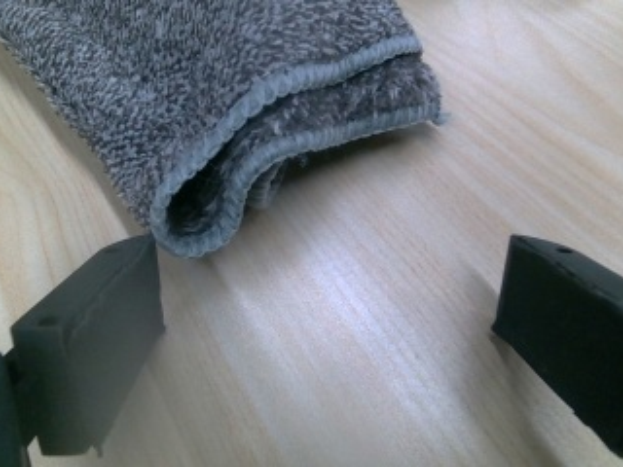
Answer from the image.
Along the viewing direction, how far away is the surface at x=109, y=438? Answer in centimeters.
about 9.0 centimeters
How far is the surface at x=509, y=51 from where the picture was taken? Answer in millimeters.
about 152 millimeters
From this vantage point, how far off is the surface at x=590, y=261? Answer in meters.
about 0.076 meters
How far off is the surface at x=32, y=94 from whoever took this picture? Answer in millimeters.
about 136 millimeters
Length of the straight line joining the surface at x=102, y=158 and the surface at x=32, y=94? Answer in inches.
about 2.2 inches
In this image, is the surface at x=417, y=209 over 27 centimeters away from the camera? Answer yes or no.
no
